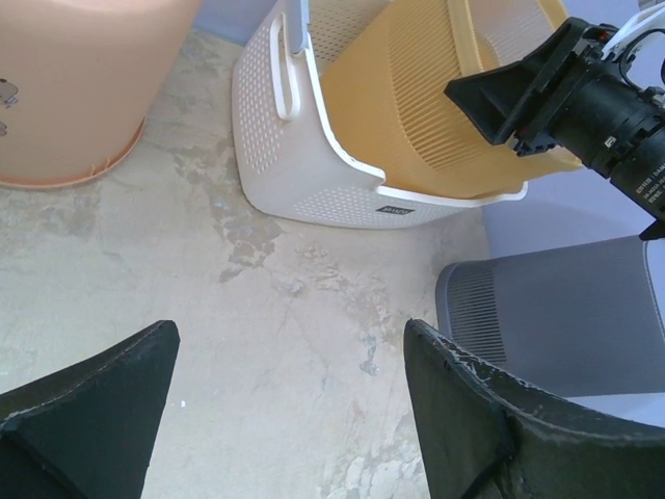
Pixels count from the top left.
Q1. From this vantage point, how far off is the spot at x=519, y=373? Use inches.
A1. 26.2 inches

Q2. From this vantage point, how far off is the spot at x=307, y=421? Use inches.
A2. 21.9 inches

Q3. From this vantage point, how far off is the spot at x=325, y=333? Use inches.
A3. 23.8 inches

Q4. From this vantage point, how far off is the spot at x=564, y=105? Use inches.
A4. 12.9 inches

